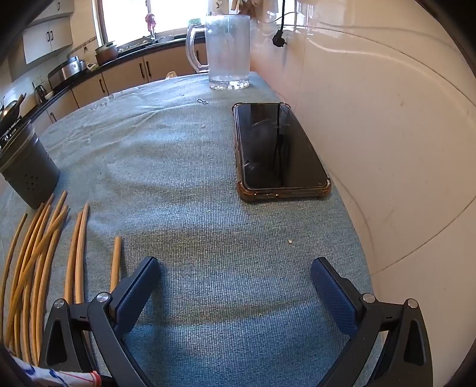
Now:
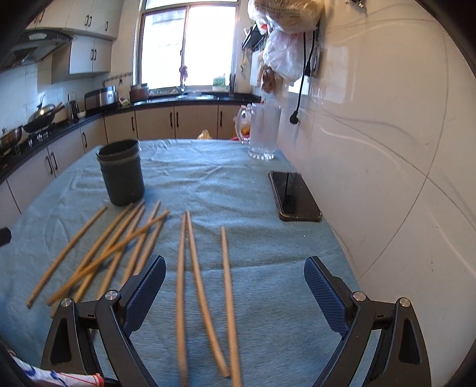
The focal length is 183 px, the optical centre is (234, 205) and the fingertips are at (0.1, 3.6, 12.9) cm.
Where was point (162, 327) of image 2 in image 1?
out of view
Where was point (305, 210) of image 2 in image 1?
[298, 175]
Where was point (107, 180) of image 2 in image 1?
[13, 184]
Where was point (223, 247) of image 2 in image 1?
[112, 278]
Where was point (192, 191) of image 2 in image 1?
[104, 163]
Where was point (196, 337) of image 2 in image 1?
out of view
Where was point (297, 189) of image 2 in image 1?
[281, 130]
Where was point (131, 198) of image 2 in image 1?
[41, 196]
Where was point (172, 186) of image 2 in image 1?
[87, 161]
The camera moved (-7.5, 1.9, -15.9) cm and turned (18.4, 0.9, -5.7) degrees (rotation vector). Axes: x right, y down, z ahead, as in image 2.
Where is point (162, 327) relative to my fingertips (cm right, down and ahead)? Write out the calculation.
In image 1: out of view, so can't triangulate
Estimated depth ≈ 14.4 cm
Right of the camera ≈ -7.2 cm
Down from the camera ≈ 12.2 cm
Offset = (right, down, depth) - fingertips = (-7.2, 12.2, 14.4) - (0.1, 3.6, 12.9) = (-7.3, 8.6, 1.5) cm
Is that point where the fingertips would close? no
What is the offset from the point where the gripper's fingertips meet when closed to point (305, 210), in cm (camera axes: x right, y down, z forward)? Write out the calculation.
In image 1: (298, 175)
Lens distortion: small
With the camera's turn undone = (298, 175) rotated by (-18.4, -0.9, 5.7) degrees = (295, 241)
Shift in y = 241 - 210 = 31 px
Pixels from centre = 241 - 205 = 36 px
Depth = (focal length × move down - pixels from centre × move ahead) / shift = (183 × 1.9 - 36 × (-15.9)) / 31 = (347.7 - (-572.4)) / 31 = 920.1 / 31 = 29.7 cm
Right of the camera ≈ 12.0 cm
Down from the camera ≈ 0.8 cm
Offset = (right, down, depth) - fingertips = (12.0, 0.8, 29.7) - (0.1, 3.6, 12.9) = (11.9, -2.8, 16.8) cm
Is that point where the fingertips would close? no
